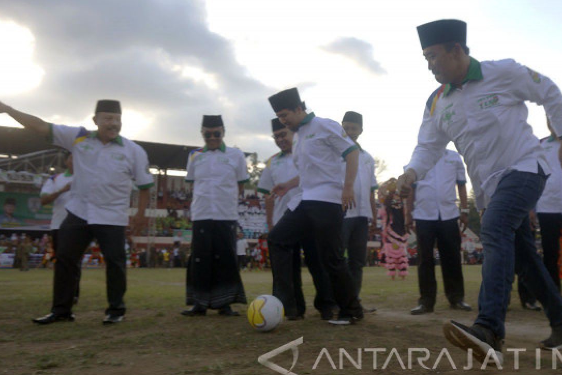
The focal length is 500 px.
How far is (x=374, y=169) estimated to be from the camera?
7.15m

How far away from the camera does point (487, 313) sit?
2.82m

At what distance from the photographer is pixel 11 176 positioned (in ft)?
115

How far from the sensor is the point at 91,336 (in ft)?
14.0

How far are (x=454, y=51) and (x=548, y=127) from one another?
3.16m

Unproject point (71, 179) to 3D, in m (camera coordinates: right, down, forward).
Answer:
(-3.26, -0.12, 7.81)

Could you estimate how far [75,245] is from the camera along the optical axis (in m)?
5.23

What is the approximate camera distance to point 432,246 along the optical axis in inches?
237

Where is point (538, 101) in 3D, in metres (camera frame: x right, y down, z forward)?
(1.73, -0.58, 3.38)

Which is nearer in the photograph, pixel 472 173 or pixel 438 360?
pixel 438 360

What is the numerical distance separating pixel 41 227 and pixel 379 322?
1508 inches

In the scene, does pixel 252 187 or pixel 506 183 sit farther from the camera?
pixel 252 187

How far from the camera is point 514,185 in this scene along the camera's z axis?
315 centimetres

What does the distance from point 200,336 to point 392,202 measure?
515 inches

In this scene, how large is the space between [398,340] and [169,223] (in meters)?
38.2

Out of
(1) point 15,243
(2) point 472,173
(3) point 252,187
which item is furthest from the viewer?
(3) point 252,187

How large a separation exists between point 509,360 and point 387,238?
47.0 feet

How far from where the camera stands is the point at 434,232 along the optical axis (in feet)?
19.8

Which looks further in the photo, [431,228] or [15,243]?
[15,243]

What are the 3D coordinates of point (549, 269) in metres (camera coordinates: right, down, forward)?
(3.02, 0.92, 5.62)

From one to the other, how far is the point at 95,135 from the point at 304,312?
295 centimetres

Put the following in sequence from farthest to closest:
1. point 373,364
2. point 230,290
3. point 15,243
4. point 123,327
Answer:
point 15,243
point 230,290
point 123,327
point 373,364

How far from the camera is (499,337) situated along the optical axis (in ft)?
9.10
